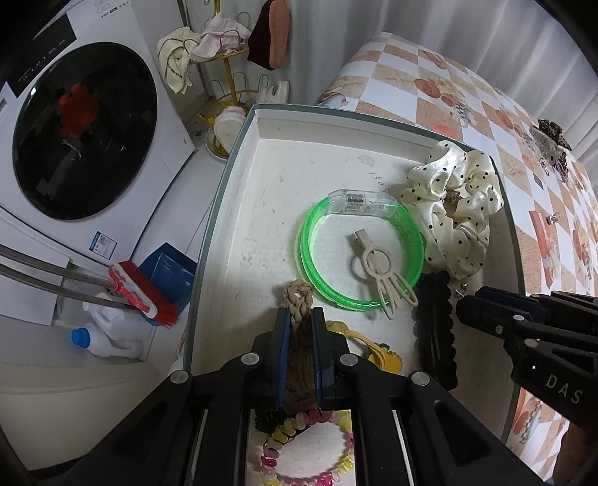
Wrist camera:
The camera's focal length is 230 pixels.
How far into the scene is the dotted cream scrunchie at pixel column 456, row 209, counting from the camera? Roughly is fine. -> 5in.
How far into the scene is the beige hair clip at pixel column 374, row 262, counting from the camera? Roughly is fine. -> 5in.
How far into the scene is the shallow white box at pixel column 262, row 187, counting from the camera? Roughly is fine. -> 6in.
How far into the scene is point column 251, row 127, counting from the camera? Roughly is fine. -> 6in.
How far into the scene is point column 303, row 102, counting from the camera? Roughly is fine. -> 31in.
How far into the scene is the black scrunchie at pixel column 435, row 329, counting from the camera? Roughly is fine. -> 5in.
